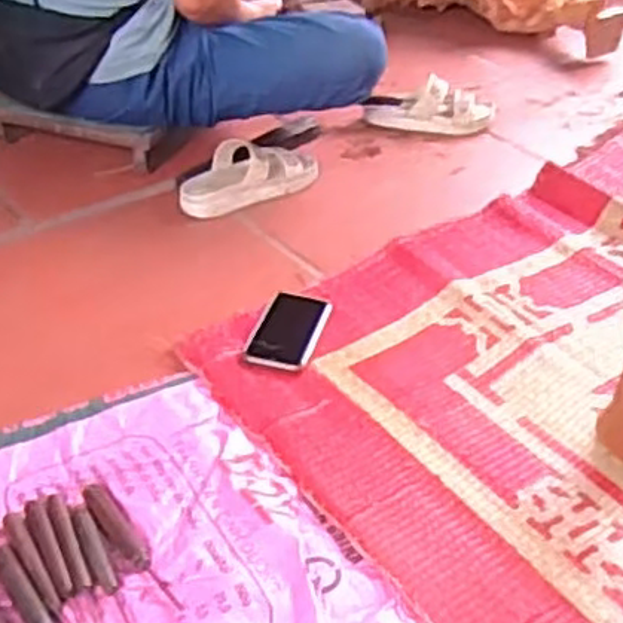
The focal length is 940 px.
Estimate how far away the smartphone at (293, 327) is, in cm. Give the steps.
Opposite edges: (302, 295), (269, 369)
Real size parallel to the image plane: about 9.9 cm
Size in the image = sqrt((302 - 269)^2 + (369 - 295)^2) = 81 px
Depth = focal length * real size / size in the image = 940 * 9.9 / 81 = 114.9 cm
